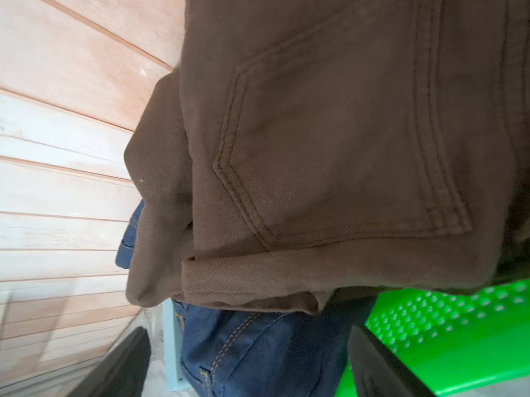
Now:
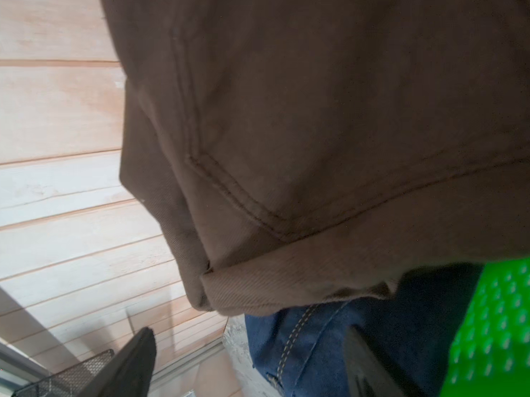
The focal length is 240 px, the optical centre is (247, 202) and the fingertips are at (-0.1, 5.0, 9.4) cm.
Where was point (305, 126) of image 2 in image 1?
[309, 178]
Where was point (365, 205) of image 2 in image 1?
[329, 240]
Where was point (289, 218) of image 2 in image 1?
[276, 234]
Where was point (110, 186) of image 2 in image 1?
[81, 152]
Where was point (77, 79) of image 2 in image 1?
[109, 50]
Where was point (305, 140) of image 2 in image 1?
[306, 187]
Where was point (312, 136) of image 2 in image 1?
[311, 186]
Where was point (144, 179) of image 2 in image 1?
[150, 164]
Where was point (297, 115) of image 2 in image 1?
[306, 170]
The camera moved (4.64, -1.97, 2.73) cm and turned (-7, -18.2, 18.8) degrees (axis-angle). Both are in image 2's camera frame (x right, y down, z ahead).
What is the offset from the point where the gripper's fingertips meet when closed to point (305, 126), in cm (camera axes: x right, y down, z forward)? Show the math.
In image 1: (309, 178)
Lens distortion: small
With the camera's turn undone = (309, 178) rotated by (7, 18.2, -18.8) degrees = (383, 106)
Parallax in x = 383 − 305 = 78 px
Pixels from centre = 383 − 247 = 136 px
Depth = (focal length × move right − pixels from centre × move ahead) / parallax = (240 × 4.64 − 136 × 2.73) / 78 = (1113.6 − 371.28) / 78 = 742.32 / 78 = 9.5 cm
Right of the camera ≈ 2.3 cm
Down from the camera ≈ -2.8 cm
From the fingertips = (right, down, depth) − fingertips = (2.3, -2.8, 9.5) − (-0.1, 5.0, 9.4) = (2.4, -7.8, 0.1) cm
Between the fingers? no
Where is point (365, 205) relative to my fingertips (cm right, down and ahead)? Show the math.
In image 1: (329, 240)
Lens distortion: small
With the camera's turn undone = (329, 240) rotated by (7, 18.2, -18.8) degrees = (431, 167)
Parallax in x = 431 − 365 = 66 px
Pixels from centre = 431 − 247 = 184 px
Depth = (focal length × move right − pixels from centre × move ahead) / parallax = (240 × 4.64 − 184 × 2.73) / 66 = (1113.6 − 502.32) / 66 = 611.28 / 66 = 9.3 cm
Right of the camera = (x − centre x) × depth / focal length = (365 − 247) × 9.3 / 240 = 4.6 cm
Down from the camera = (y − centre y) × depth / focal length = (205 − 202) × 9.3 / 240 = 0.1 cm
From the fingertips = (right, down, depth) − fingertips = (4.6, 0.1, 9.3) − (-0.1, 5.0, 9.4) = (4.7, -4.9, -0.1) cm
Between the fingers? no
